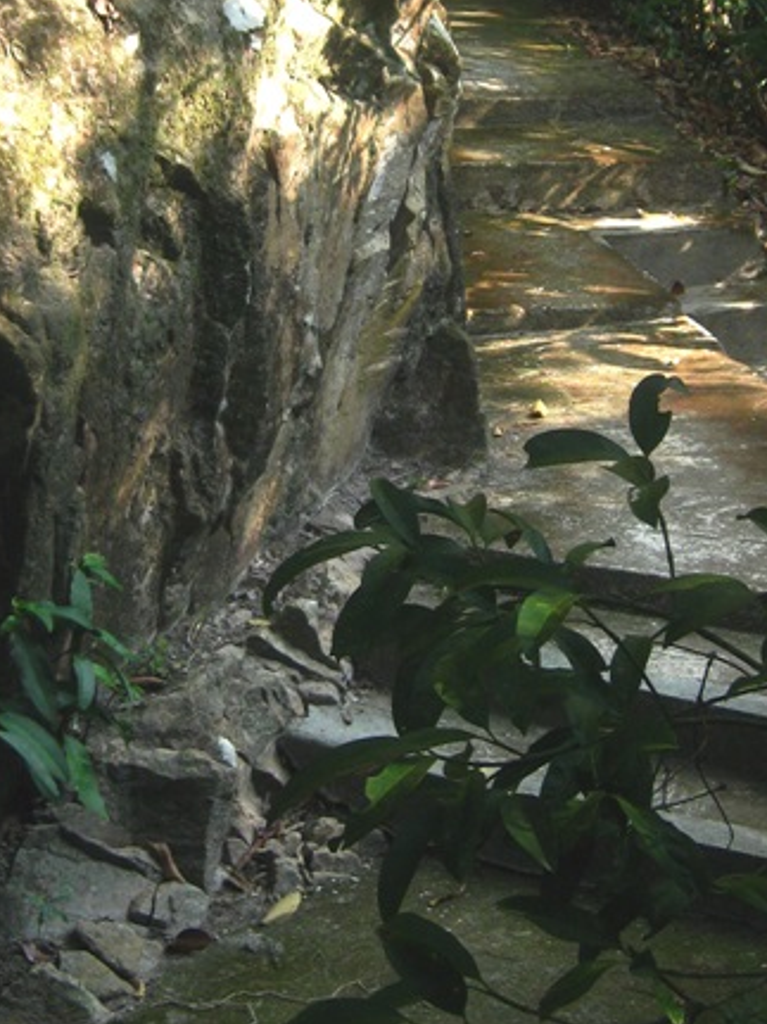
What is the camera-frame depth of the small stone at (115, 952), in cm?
344.3
